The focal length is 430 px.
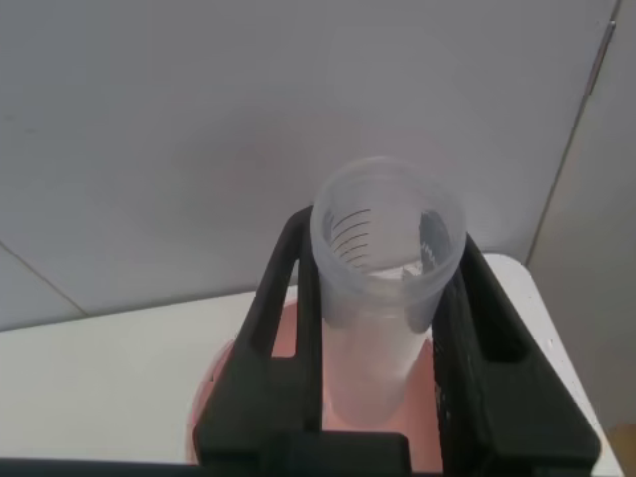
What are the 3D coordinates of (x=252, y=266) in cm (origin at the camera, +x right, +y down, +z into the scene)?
(-5.4, 2.4, 35.9)

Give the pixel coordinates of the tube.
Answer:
(379, 330)

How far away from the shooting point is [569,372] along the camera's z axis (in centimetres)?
29.2

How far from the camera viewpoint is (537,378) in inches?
2.81

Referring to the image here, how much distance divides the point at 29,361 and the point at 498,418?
41.8cm

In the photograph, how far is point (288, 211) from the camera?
31.2 centimetres

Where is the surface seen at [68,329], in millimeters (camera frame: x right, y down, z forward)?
(-220, 80, 387)

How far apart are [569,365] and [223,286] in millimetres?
277

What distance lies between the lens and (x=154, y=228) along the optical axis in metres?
0.314

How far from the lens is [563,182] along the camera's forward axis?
31.0 cm

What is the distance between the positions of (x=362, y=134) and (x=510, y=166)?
11.2 centimetres

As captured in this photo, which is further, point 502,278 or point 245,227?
point 502,278

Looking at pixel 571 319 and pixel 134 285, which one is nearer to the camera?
pixel 134 285

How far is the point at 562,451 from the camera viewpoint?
0.197 ft

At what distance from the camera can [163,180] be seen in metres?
0.280

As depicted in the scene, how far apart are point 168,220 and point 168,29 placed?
13.7 centimetres

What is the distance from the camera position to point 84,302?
0.379m

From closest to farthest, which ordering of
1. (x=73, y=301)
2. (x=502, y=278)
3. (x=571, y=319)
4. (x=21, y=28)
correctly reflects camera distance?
(x=21, y=28) → (x=502, y=278) → (x=73, y=301) → (x=571, y=319)
